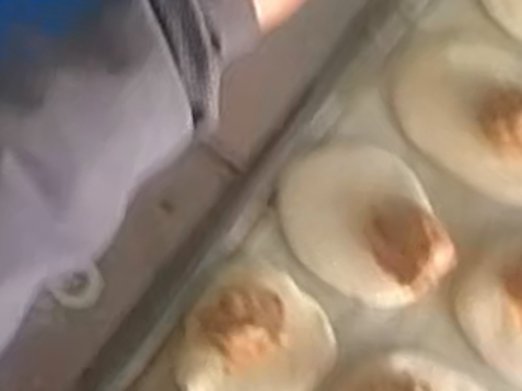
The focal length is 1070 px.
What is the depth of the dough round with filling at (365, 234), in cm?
62.5
